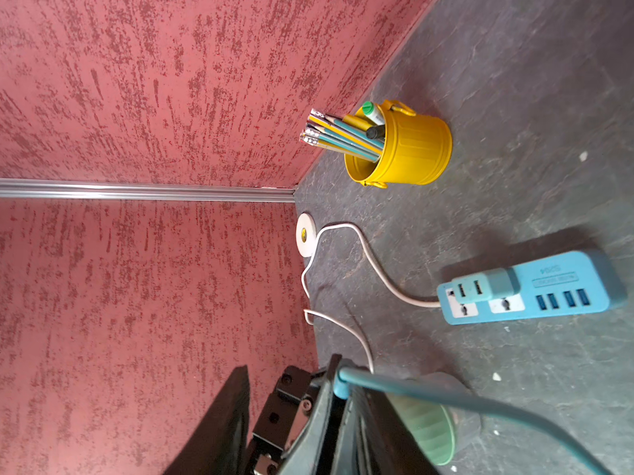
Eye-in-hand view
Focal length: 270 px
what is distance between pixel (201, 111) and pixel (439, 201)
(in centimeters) My estimate is 46.5 centimeters.
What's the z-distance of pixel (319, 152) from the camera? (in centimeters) Looks like 75.2 centimeters.
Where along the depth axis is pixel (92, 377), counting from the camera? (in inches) I'd estimate 23.1 inches.
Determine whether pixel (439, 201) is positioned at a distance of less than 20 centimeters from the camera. no
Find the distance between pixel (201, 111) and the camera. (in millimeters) 519 millimeters.
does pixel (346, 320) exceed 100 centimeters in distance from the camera no
